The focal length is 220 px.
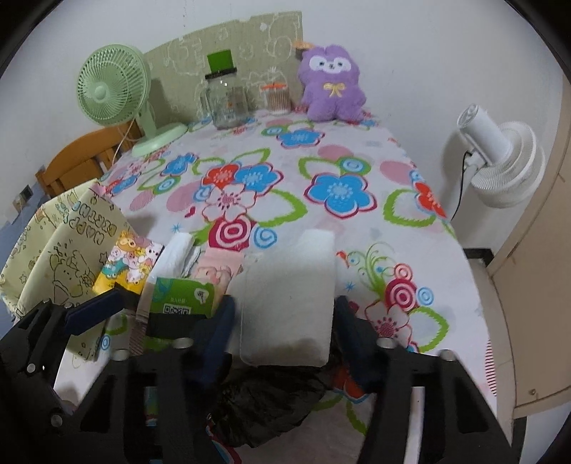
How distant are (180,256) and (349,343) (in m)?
0.160

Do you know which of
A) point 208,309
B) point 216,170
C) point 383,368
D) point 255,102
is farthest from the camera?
point 255,102

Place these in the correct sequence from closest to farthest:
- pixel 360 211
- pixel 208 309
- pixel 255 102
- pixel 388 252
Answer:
1. pixel 208 309
2. pixel 388 252
3. pixel 360 211
4. pixel 255 102

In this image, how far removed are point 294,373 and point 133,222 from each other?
27.9 cm

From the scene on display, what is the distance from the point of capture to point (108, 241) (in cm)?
16.6

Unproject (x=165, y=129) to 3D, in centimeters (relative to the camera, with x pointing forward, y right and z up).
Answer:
(48.4, -32.6, 31.7)

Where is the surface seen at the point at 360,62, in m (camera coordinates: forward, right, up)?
(0.387, 0.193, 0.457)

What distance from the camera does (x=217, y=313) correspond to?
0.097m

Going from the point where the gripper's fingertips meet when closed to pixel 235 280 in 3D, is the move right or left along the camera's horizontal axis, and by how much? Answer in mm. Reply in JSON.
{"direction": "left", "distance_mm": 37}

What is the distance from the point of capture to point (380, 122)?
1.287ft

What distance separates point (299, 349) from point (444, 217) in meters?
0.226

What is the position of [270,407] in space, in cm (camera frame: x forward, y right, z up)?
(8.6, -0.7, -7.9)

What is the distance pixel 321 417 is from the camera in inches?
4.09

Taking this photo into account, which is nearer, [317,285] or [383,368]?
[383,368]

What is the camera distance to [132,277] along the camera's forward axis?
160 millimetres

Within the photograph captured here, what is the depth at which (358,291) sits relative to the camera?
0.158m

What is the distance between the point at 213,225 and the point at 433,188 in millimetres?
757

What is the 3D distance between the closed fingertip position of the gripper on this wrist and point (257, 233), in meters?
0.096

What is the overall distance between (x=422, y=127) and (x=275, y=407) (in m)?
0.717

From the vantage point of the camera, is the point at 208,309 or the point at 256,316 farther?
the point at 208,309

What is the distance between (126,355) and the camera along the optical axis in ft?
0.199

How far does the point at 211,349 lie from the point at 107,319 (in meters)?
0.175

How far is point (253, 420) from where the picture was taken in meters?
0.081

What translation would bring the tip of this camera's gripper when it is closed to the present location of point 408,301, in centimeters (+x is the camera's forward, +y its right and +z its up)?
(1.7, 9.5, -0.8)

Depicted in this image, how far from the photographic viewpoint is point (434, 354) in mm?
115

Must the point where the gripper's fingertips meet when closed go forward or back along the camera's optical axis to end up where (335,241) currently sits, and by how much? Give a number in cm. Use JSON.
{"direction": "forward", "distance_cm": 6.3}

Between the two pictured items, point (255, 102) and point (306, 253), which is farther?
point (255, 102)
